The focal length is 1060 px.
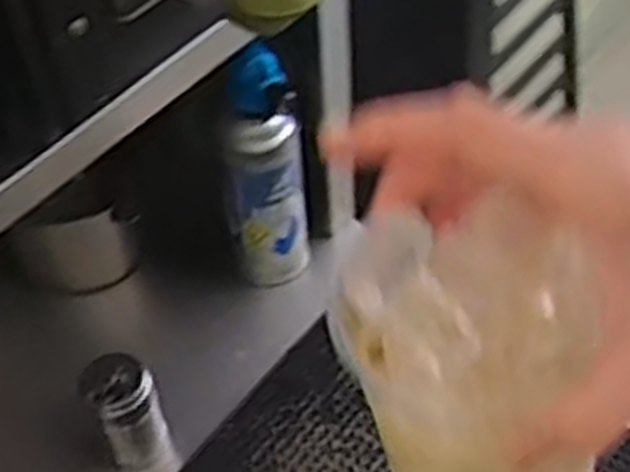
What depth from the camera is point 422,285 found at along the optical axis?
1.039 feet

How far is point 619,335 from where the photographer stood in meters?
0.284

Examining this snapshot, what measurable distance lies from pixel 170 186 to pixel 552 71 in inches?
46.37

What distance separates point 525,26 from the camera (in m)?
1.951

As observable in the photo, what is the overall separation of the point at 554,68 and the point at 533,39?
0.070m

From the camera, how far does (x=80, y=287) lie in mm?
965

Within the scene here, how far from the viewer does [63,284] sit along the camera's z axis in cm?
95.8

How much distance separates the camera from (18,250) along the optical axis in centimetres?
93.6

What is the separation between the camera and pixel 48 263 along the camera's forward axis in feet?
3.108

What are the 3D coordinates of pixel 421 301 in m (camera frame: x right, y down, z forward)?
(0.032, 0.020, 0.317)

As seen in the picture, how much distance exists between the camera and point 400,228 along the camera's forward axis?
1.072 feet

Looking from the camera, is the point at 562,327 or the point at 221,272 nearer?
the point at 562,327

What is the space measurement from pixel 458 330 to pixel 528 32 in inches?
68.00

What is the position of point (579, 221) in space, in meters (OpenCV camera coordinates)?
(0.071, -0.004, 0.283)

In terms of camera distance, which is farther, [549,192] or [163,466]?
[163,466]

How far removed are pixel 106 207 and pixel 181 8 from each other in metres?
0.313

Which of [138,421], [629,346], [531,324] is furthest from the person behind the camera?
[138,421]

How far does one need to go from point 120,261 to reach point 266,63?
274 millimetres

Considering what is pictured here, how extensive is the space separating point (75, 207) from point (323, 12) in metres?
0.264

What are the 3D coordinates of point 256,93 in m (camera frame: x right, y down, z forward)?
(-0.044, -0.107, 0.805)

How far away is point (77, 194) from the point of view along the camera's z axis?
88.4cm

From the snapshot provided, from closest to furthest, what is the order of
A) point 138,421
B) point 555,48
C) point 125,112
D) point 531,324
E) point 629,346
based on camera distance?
point 629,346 < point 531,324 < point 125,112 < point 138,421 < point 555,48
